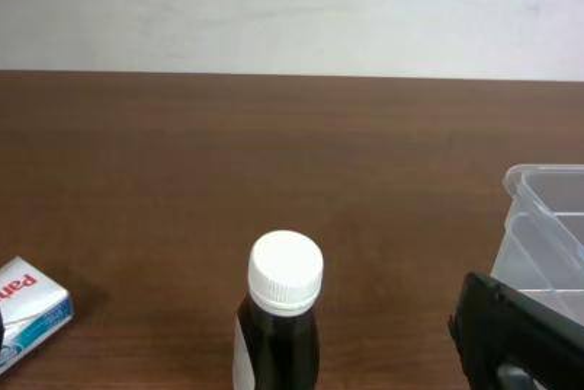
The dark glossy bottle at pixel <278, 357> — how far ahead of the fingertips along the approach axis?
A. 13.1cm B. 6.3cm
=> B
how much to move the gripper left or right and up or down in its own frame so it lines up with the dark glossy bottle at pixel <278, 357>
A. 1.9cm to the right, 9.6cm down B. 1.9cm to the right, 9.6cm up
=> A
